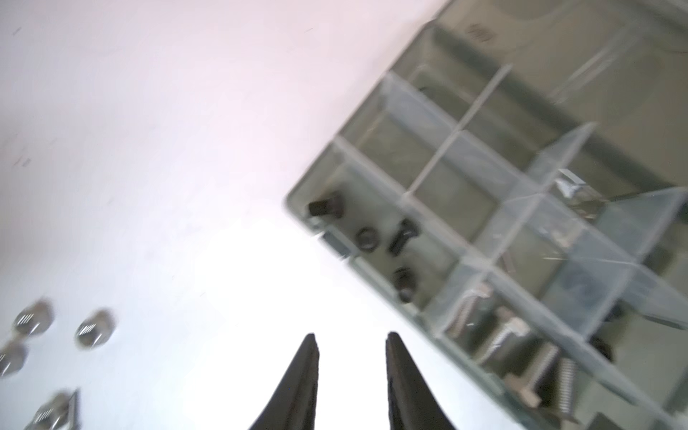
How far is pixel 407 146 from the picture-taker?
23.9 centimetres

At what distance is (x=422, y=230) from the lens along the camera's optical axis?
0.224 metres

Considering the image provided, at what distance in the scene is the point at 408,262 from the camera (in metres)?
0.224

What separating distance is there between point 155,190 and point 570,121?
388 millimetres

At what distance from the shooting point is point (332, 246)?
0.622 feet

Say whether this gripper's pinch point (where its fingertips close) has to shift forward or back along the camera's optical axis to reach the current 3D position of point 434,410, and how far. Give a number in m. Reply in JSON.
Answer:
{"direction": "back", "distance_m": 0.035}

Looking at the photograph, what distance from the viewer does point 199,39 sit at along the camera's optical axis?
0.895 feet

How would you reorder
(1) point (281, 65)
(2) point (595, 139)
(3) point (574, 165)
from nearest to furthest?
(2) point (595, 139) < (3) point (574, 165) < (1) point (281, 65)

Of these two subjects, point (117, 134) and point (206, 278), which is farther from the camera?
point (117, 134)

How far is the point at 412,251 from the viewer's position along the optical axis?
0.738ft

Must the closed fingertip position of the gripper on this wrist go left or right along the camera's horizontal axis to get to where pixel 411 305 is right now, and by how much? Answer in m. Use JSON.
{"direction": "right", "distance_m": 0.055}

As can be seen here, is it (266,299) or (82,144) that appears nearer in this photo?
(266,299)

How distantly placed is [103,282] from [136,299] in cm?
4.0

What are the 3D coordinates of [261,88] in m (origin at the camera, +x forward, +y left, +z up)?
(0.260, 0.098, 0.121)

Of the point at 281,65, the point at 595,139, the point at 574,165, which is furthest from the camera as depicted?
the point at 281,65

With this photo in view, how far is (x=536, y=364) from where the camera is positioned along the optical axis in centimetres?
19.3

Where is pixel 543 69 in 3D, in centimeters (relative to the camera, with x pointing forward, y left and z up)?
(23.8, -18.9, 12.9)

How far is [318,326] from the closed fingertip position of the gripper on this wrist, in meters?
0.144

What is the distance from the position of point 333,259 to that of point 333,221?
34 mm

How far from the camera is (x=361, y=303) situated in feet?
0.739

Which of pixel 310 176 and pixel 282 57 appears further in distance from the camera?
pixel 282 57

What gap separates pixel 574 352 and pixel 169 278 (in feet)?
1.161

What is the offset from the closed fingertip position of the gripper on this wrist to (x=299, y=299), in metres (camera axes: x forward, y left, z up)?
(0.135, 0.049, -0.031)

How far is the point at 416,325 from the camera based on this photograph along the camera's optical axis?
0.175 meters

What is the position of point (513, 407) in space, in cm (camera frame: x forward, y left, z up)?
(16.9, -11.3, -13.1)

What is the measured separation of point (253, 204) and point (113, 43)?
25.2cm

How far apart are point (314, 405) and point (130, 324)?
259mm
